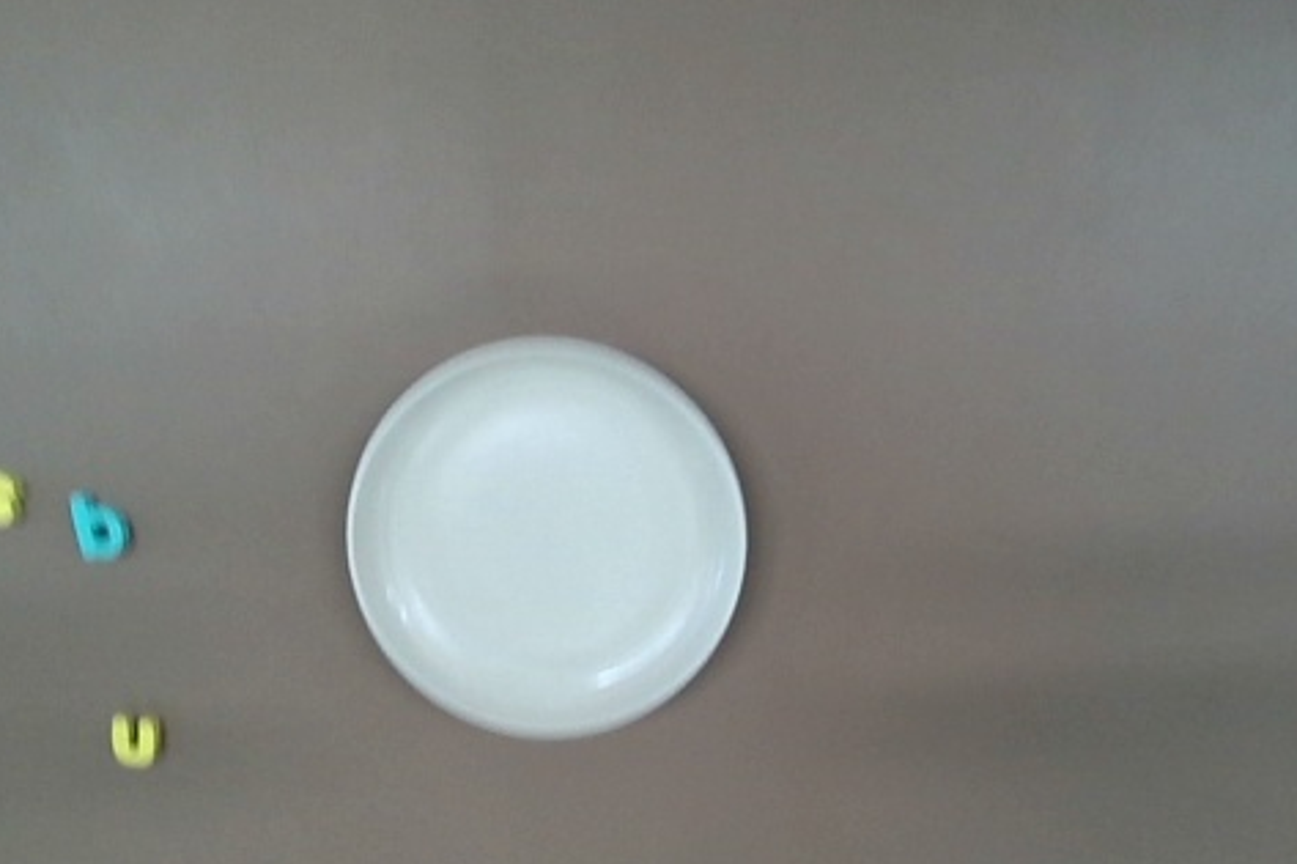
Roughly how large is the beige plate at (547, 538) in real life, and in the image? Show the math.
Physical size ≈ 20.4 cm
Edges: (547, 338), (547, 739)
Apparent size = 739 - 338 = 401 px
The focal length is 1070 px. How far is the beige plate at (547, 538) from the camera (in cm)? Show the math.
Depth = focal length × physical size / apparent size = 1070 × 20.4 / 401 = 54.4 cm
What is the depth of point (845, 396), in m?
0.534
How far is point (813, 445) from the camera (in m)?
0.539
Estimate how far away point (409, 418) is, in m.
0.522
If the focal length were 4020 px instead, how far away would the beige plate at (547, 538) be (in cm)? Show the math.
Depth = focal length × physical size / apparent size = 4020 × 20.4 / 401 = 204.5 cm
